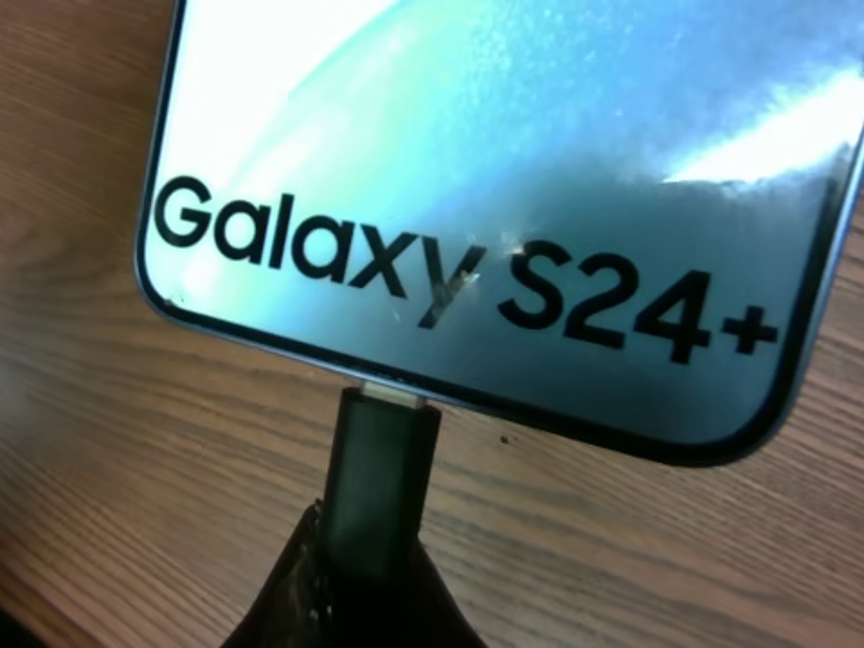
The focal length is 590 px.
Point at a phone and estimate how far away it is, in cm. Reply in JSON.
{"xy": [501, 198], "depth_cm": 6.0}
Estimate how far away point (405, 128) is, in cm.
6.3
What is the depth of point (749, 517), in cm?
20.9
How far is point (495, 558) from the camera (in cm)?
23.7
